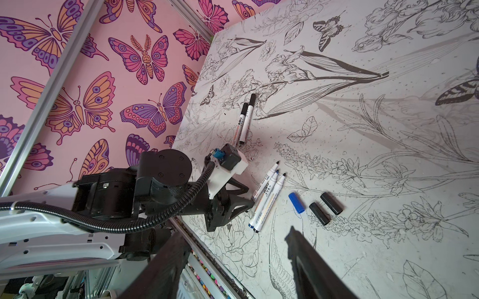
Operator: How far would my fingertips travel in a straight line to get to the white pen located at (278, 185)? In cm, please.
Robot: 25.9 centimeters
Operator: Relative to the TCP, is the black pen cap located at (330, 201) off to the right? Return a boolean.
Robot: true
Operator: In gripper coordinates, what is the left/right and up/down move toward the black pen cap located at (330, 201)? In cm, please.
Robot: right 15.5 centimeters, down 11.0 centimeters
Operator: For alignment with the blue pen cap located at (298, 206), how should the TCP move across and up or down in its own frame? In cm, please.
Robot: right 11.6 centimeters, down 13.8 centimeters
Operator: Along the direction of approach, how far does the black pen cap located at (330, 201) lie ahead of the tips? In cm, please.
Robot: 14.0 centimeters
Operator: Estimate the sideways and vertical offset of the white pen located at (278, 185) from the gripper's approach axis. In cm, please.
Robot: right 9.0 centimeters, down 13.0 centimeters
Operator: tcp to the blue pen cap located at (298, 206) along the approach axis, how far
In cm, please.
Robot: 15.9 centimeters
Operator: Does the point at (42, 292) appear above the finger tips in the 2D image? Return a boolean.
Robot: false
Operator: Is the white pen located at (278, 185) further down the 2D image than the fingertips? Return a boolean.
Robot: false
